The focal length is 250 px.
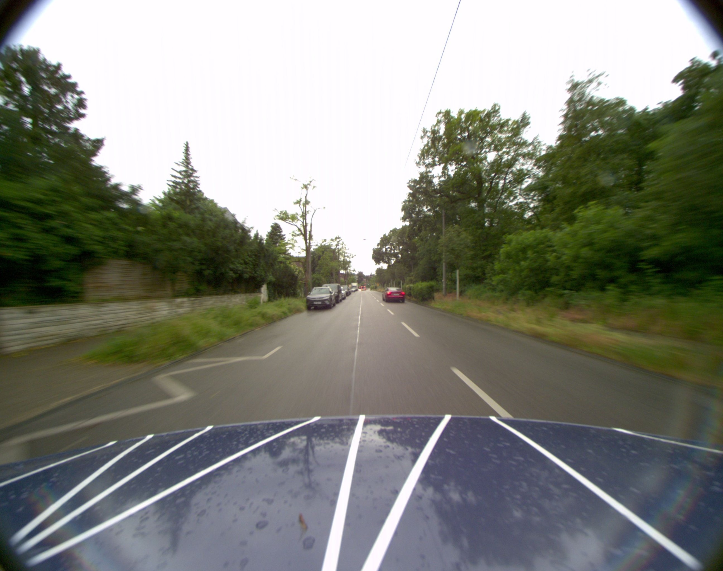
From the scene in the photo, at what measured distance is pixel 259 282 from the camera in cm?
2032

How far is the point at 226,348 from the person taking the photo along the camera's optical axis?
24.5 feet

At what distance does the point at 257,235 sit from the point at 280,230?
43596mm

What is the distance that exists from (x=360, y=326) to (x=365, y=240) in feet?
75.2

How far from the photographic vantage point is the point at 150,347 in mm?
5865

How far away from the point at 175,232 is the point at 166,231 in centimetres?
118

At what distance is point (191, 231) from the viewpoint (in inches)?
480

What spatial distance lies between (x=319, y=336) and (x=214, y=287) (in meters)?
9.88

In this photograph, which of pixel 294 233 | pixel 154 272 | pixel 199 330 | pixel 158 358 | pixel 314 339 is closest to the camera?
pixel 158 358

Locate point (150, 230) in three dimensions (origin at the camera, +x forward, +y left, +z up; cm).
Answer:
(1177, 985, 269)

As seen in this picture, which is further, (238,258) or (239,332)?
(238,258)

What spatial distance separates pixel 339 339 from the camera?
8148 mm

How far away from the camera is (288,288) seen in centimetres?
2876

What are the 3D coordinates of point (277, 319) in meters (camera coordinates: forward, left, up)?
(12.63, 4.22, -1.55)

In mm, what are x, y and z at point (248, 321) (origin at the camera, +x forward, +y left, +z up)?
(10285, 4616, -1347)

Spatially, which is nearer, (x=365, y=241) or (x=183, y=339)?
(x=183, y=339)

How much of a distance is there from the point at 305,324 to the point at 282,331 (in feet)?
5.89

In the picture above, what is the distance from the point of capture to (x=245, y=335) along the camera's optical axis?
9.24 m

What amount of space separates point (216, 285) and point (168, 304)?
14.2 ft

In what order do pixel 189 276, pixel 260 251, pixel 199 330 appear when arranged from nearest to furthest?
pixel 199 330 < pixel 189 276 < pixel 260 251

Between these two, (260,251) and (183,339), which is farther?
(260,251)

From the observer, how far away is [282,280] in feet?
88.3

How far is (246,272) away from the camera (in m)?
16.8
